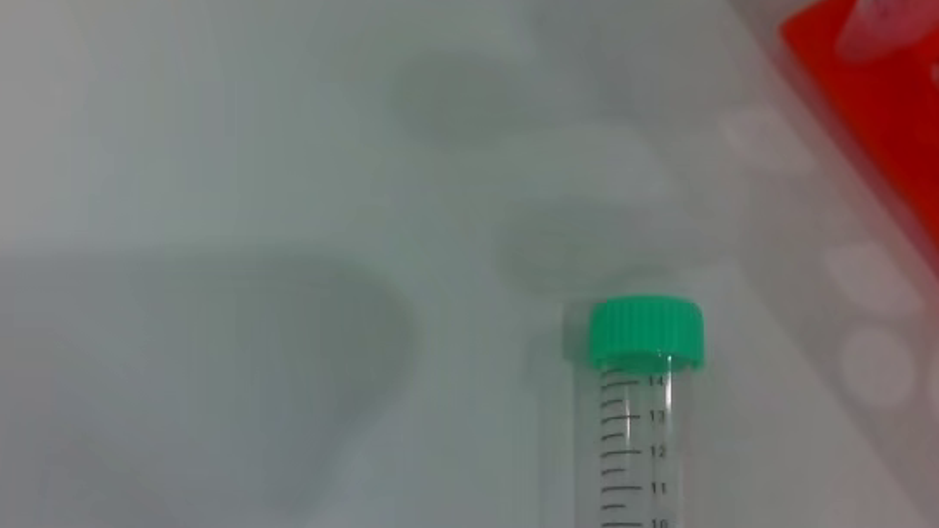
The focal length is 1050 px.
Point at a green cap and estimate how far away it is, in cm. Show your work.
Pixel: (637, 331)
Opposite edges: (590, 333), (702, 333)
Size in the image = 702 − 590 = 112 px
True size ≈ 2.0 cm
Distance from the camera = focal length × true size / size in the image = 1050 × 2.0 / 112 = 18.8 cm
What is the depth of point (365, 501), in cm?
19.1
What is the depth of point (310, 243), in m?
0.203
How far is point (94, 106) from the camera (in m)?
0.204
